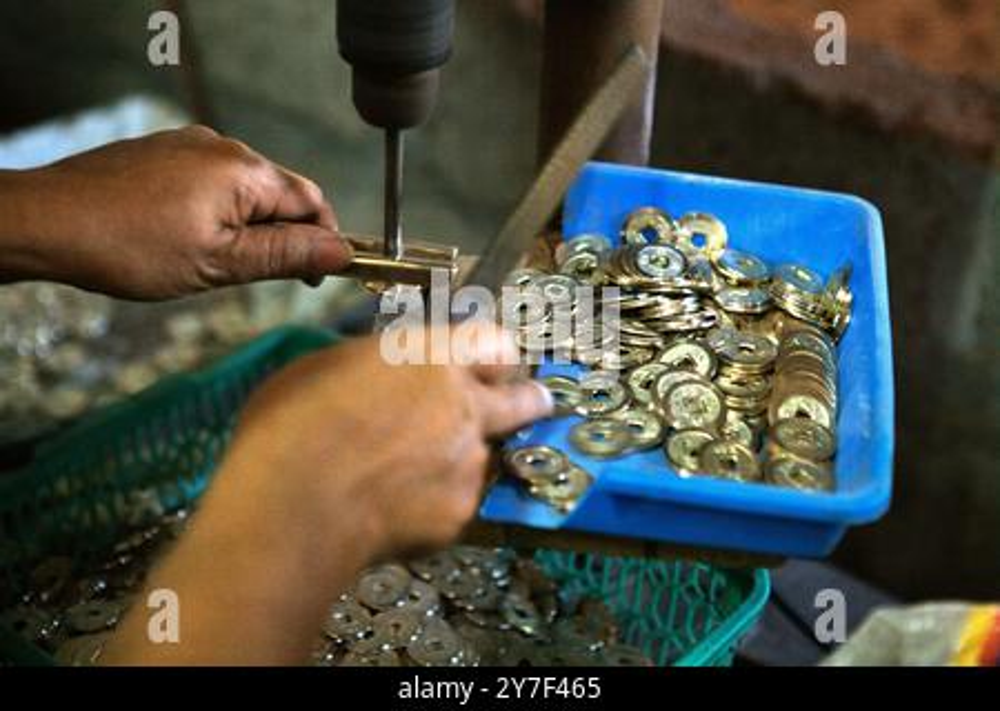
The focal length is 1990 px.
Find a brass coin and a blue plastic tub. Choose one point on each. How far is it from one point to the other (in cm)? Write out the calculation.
Brass coin: pixel (798, 474), depth: about 113.3 cm
Blue plastic tub: pixel (707, 498), depth: about 106.7 cm
Gap in the image plane: about 5.9 cm
Depth gap = 113.3 - 106.7 = 6.6 cm
Total distance = sqrt(gap in the image plane^2 + depth gap^2) = sqrt(5.9^2 + 6.6^2) = 8.9 cm
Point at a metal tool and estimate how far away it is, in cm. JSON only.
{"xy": [563, 169], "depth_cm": 110.5}
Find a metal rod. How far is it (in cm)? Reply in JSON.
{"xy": [394, 192], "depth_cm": 119.6}
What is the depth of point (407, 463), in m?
1.01
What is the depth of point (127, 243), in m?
1.22
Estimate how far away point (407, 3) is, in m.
1.05
